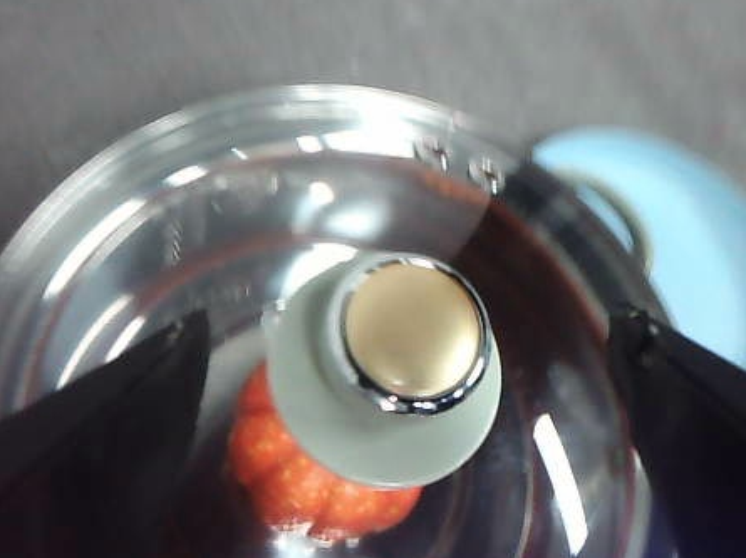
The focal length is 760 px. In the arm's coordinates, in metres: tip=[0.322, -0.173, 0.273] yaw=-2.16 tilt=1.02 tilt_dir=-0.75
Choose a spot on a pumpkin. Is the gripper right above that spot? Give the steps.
Pumpkin: at (295, 491)
Where the gripper would land: (332, 473)
Gap right in the image ≈ -0.003 m
Gap up in the image ≈ 0.013 m (measured parallel to the ground, though from here the point appears below the landing spot)
Image right, in the arm's axes = (cos(yaw), sin(yaw)) = (cos(-2.16), sin(-2.16)) = (-0.556, -0.831)
Image up, in the arm's axes = (-sin(yaw), cos(yaw)) = (0.831, -0.556)
Move = gap right × image right + gap up × image up = -0.003 × (-0.556, -0.831) + 0.013 × (0.831, -0.556) = (0.012, -0.005) m
Goal = tip + move = (0.322, -0.173) + (0.012, -0.005) = (0.334, -0.178) m
Length of the move = √(0.012² + (-0.005)²) = 0.013 m
Lined up (within 0.02 m)? 0.013 < 0.02, so yes
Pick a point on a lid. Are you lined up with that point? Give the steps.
Lid: at (408, 419)
Where the gripper would land: (332, 473)
Gap right in the image ≈ 0.018 m
Gap up in the image ≈ 0.012 m
Image right, in the arm's axes = (cos(yaw), sin(yaw)) = (cos(-2.16), sin(-2.16)) = (-0.556, -0.831)
Image up, in the arm's axes = (-sin(yaw), cos(yaw)) = (0.831, -0.556)
Move = gap right × image right + gap up × image up = 0.018 × (-0.556, -0.831) + 0.012 × (0.831, -0.556) = (0.000, -0.022) m
Goal = tip + move = (0.322, -0.173) + (0.000, -0.022) = (0.322, -0.195) m
Length of the move = √(0.000² + (-0.022)²) = 0.022 m
Lined up (within 0.02 m)? 0.022 ≥ 0.02, so no
